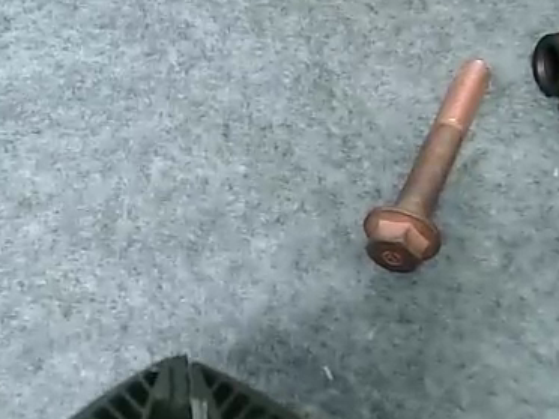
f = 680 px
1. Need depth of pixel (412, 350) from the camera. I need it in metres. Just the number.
0.168
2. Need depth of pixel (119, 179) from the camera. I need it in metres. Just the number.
0.173
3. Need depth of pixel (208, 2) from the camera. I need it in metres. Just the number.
0.198
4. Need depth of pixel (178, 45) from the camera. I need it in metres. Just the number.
0.191
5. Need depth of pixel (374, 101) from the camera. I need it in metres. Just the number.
0.192
